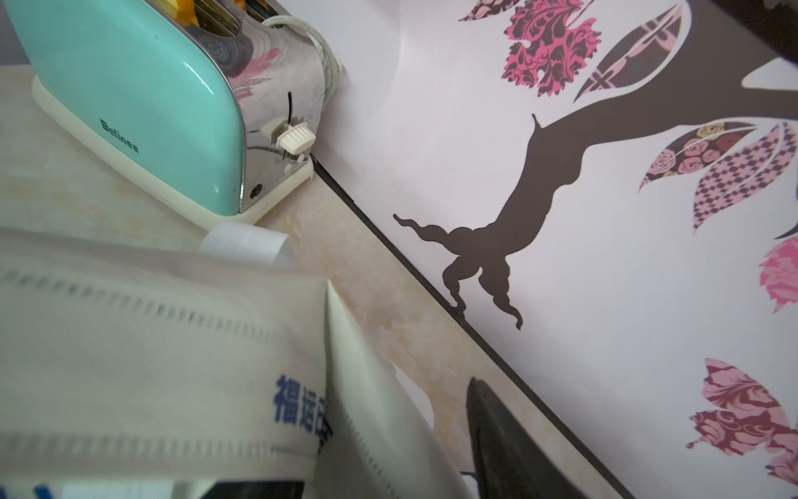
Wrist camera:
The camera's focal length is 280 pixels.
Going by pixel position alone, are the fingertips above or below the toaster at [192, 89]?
Below
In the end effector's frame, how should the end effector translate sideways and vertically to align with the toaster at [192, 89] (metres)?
0.161 m to the left, 0.088 m up
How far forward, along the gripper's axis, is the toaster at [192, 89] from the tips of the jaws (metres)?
~0.189 m
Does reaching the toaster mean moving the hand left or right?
Left
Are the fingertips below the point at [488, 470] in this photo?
No
